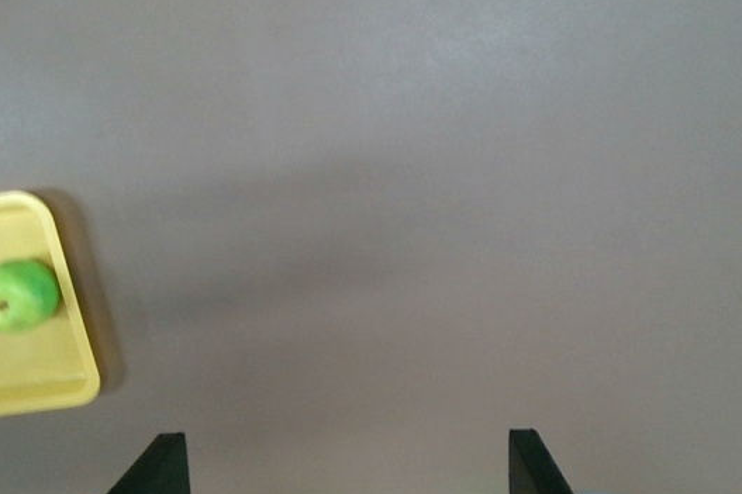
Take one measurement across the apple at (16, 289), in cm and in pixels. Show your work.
Actual size: about 7.8 cm
Opposite edges: (16, 261), (16, 331)
Size in pixels = 331 - 261 = 70 px
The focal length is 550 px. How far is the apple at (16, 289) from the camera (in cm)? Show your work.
Depth = focal length * actual size / size in pixels = 550 * 7.8 / 70 = 61.3 cm
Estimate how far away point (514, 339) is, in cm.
66.5
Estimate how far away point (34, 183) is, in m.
0.618
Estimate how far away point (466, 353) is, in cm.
67.0
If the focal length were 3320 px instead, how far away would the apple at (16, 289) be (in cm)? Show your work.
Depth = focal length * actual size / size in pixels = 3320 * 7.8 / 70 = 369.9 cm
